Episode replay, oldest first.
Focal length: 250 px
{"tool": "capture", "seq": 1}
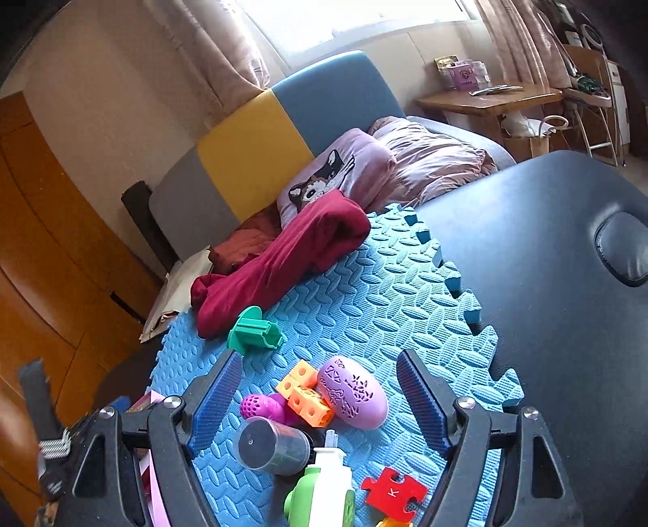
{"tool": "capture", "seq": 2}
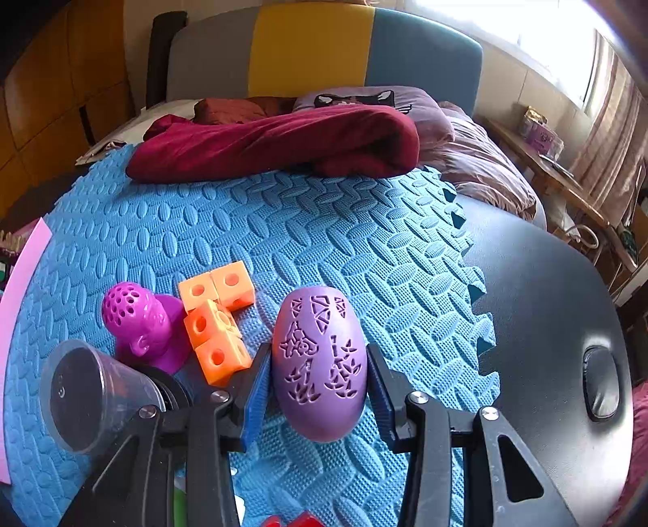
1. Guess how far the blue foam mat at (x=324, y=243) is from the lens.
7.0 in
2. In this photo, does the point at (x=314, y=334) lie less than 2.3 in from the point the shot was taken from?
No
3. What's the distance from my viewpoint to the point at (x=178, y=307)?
5.3 in
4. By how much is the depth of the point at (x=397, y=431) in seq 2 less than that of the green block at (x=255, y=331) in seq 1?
8.5 in
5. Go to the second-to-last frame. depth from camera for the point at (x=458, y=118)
27.7 in
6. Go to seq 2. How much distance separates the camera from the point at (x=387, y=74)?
21.1 in
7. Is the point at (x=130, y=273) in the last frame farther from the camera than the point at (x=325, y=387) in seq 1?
No
